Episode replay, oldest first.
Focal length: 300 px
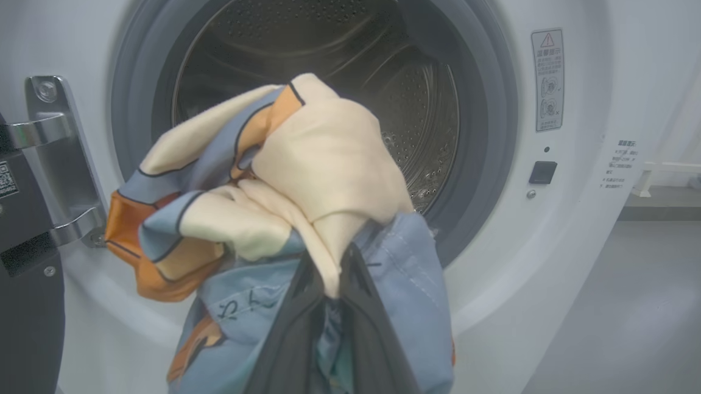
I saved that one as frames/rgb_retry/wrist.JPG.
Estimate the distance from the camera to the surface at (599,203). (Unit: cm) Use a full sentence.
The z-distance from the camera to the surface at (599,203) is 27.6 cm.
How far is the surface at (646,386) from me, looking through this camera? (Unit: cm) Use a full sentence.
The surface at (646,386) has a depth from the camera of 55.2 cm.
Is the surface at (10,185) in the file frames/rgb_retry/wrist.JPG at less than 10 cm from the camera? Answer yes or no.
No
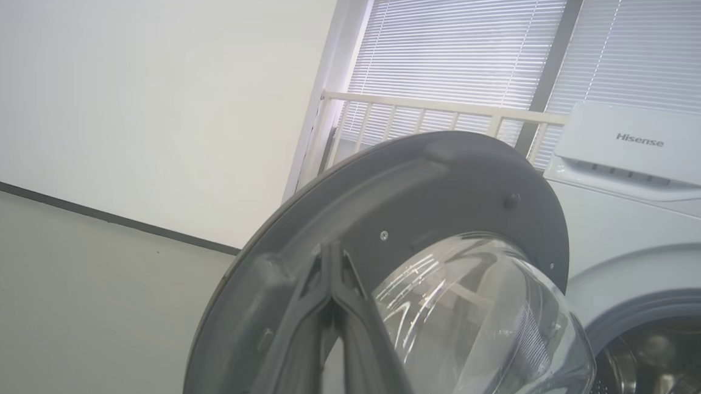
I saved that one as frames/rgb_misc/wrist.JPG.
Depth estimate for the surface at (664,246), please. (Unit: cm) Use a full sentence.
In this image, the depth of the surface at (664,246) is roughly 37.2 cm.
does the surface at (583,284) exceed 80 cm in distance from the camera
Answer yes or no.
No
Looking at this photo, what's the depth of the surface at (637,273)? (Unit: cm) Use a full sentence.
The range from the camera to the surface at (637,273) is 38.8 cm.
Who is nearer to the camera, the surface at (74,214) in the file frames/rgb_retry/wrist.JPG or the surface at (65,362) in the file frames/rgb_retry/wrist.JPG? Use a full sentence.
Of the surface at (74,214) in the file frames/rgb_retry/wrist.JPG and the surface at (65,362) in the file frames/rgb_retry/wrist.JPG, the shallower in depth is the surface at (74,214) in the file frames/rgb_retry/wrist.JPG.
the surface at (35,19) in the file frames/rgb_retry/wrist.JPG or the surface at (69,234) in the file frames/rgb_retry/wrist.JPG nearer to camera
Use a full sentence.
Looking at the surface at (35,19) in the file frames/rgb_retry/wrist.JPG and the surface at (69,234) in the file frames/rgb_retry/wrist.JPG, the camera sits closer to the surface at (35,19) in the file frames/rgb_retry/wrist.JPG.
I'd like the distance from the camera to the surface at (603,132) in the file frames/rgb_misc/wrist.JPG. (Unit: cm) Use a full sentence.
In camera coordinates, the surface at (603,132) in the file frames/rgb_misc/wrist.JPG has a depth of 42.6 cm.
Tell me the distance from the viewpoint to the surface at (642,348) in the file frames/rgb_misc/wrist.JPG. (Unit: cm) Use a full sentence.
The surface at (642,348) in the file frames/rgb_misc/wrist.JPG has a depth from the camera of 39.4 cm.
